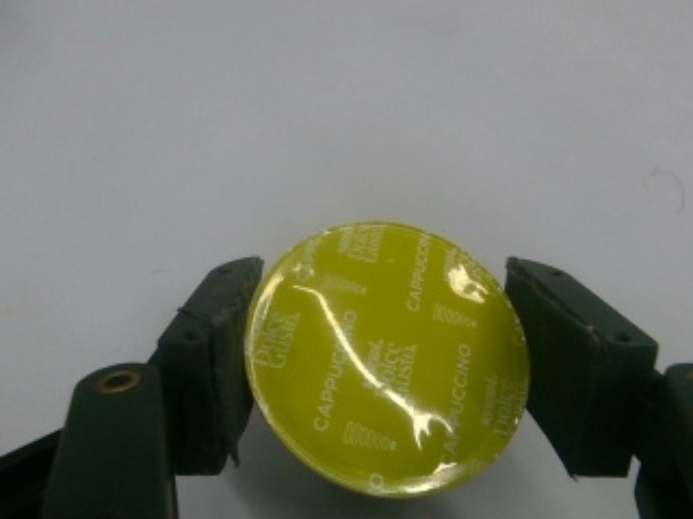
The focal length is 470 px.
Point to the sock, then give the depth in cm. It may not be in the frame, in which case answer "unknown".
unknown
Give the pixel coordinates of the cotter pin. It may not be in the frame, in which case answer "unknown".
unknown
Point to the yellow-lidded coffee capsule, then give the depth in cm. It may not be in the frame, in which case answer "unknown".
(384, 357), 7.1 centimeters
